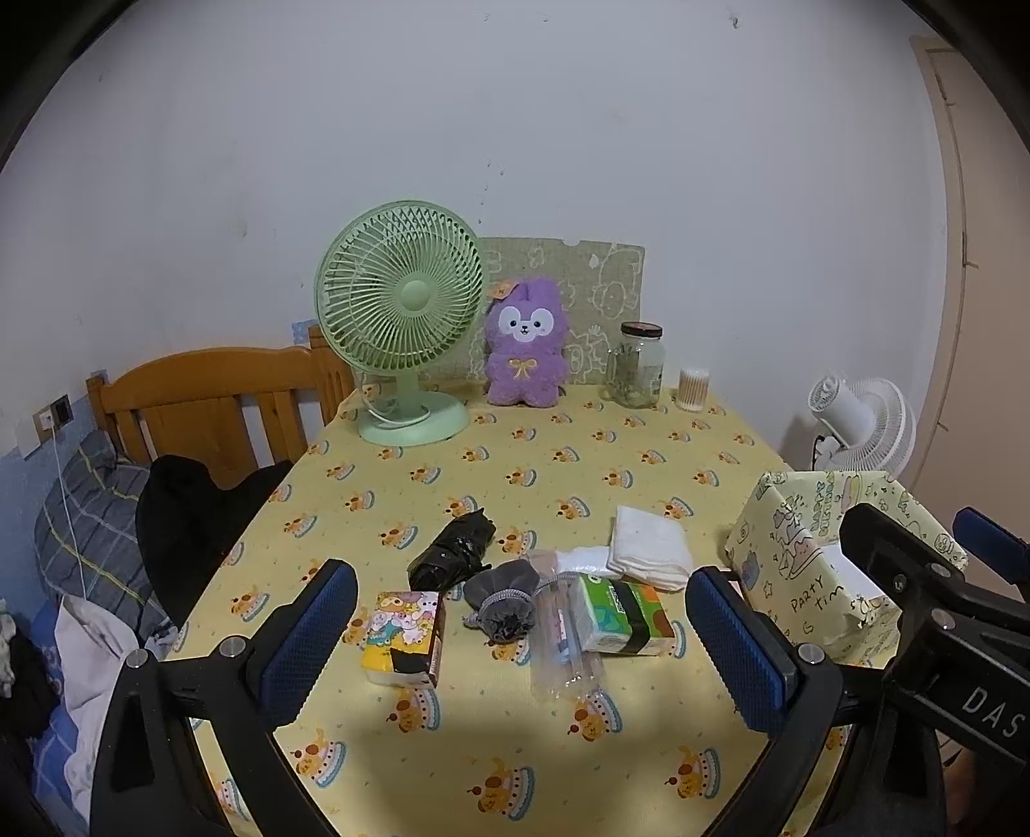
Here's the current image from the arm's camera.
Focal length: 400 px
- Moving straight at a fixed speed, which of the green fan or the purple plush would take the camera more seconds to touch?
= the purple plush
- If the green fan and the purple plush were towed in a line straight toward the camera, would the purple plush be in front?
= no
